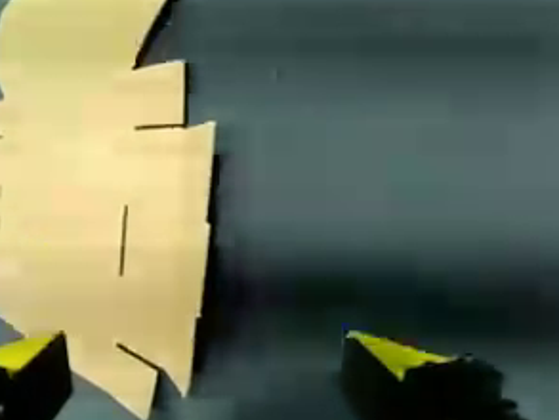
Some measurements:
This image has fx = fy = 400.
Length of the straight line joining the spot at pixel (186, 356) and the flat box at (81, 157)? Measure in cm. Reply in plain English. I get 15.7 cm.
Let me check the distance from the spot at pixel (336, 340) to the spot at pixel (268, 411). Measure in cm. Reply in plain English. Roughly 5.7 cm in a straight line.
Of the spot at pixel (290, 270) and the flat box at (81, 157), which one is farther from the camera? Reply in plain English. The flat box at (81, 157) is farther.
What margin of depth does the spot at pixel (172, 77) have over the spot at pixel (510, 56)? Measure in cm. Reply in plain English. Depth difference is 7.5 cm.
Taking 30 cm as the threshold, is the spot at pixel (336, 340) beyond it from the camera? No.
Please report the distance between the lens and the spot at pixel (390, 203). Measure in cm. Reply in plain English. Roughly 17.2 cm.
